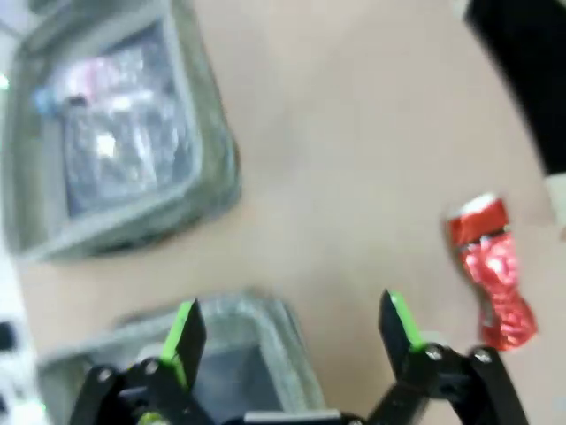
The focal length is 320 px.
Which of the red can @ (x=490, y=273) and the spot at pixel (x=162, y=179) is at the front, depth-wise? red can @ (x=490, y=273)
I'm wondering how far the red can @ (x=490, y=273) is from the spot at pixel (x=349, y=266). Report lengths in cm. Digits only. 11.4
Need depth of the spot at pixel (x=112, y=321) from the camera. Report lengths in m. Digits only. 0.279
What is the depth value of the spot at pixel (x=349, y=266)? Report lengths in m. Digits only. 0.258
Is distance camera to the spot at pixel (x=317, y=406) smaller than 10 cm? no
